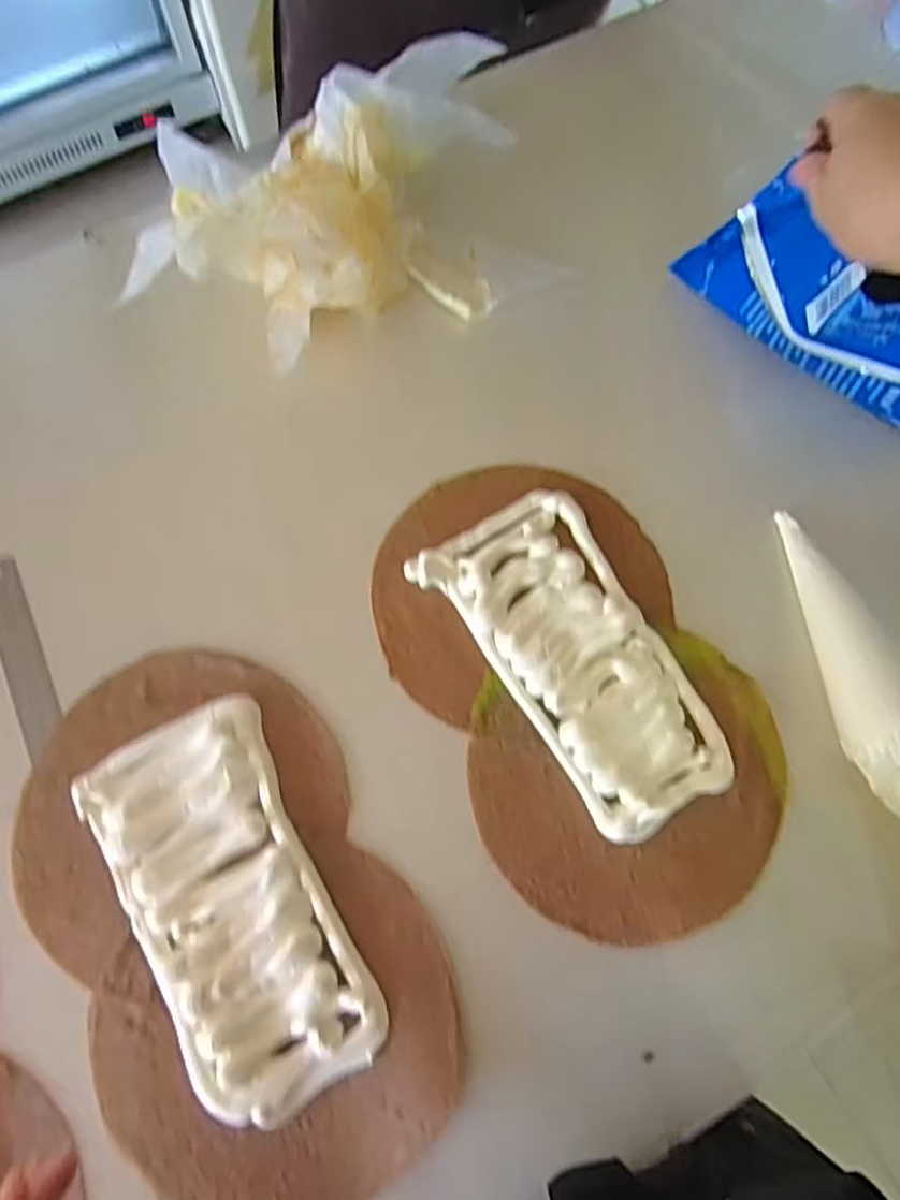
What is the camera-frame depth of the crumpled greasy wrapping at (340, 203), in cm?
58.2
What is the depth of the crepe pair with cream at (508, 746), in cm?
50.1
